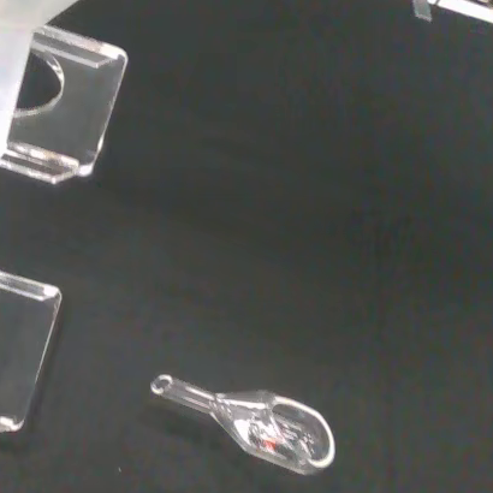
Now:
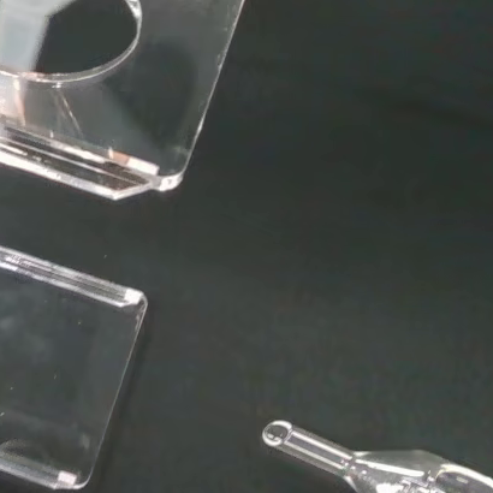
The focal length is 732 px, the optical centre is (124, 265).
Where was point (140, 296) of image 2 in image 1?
[56, 291]
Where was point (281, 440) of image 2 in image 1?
[164, 389]
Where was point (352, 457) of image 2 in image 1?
[215, 398]
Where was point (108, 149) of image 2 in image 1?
[47, 150]
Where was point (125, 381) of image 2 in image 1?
[47, 354]
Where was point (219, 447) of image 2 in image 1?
[120, 399]
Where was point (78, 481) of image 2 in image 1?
[15, 423]
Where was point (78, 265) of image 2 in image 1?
[7, 269]
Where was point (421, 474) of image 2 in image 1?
[263, 407]
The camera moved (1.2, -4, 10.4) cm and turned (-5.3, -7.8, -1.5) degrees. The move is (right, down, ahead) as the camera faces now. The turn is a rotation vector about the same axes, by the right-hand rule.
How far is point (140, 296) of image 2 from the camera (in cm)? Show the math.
Match in image 1: (56, 291)
Lens distortion: small
Without the rotation = (56, 291) rotated by (5.3, 7.8, 1.5) degrees = (156, 223)
Disparity in y = 223 - 296 = -73 px
Pixels from centre = 223 - 265 = -42 px
Depth = (focal length · move down - pixels from centre · move ahead) / disparity = (732 · (-4) - (-42) · 10.4) / (-73) = (-2928 - (-436.8)) / (-73) = -2491.2 / (-73) = 34.1 cm
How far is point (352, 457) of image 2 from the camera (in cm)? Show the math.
Match in image 1: (215, 398)
Lens distortion: small
Without the rotation = (215, 398) rotated by (5.3, 7.8, 1.5) degrees = (314, 335)
Disparity in y = 335 - 457 = -122 px
Pixels from centre = 335 - 265 = 70 px
Depth = (focal length · move down - pixels from centre · move ahead) / disparity = (732 · (-4) - 70 · 10.4) / (-122) = (-2928 - 728) / (-122) = -3656 / (-122) = 30.0 cm
